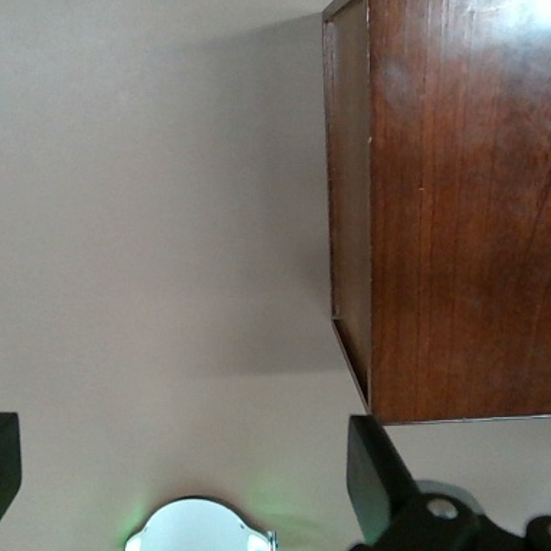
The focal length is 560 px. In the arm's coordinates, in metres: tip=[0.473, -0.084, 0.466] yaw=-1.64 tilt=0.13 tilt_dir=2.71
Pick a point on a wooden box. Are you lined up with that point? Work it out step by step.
Wooden box: at (499, 91)
Where the gripper would land: (229, 200)
Error right in the picture ≈ 0.196 m
Error up in the picture ≈ 0.107 m
Picture right, in the arm's axes = (cos(yaw), sin(yaw)) = (cos(-1.64), sin(-1.64)) = (-0.069, -0.998)
Picture up, in the arm's axes = (-sin(yaw), cos(yaw)) = (0.998, -0.069)
Move = error right × picture right + error up × picture up = 0.196 × (-0.069, -0.998) + 0.107 × (0.998, -0.069) = (0.093, -0.203) m
Goal = tip + move = (0.473, -0.084) + (0.093, -0.203) = (0.566, -0.287) m
Length of the move = √(0.093² + (-0.203)²) = 0.223 m
Lined up (within 0.02 m)? 0.223 ≥ 0.02, so no
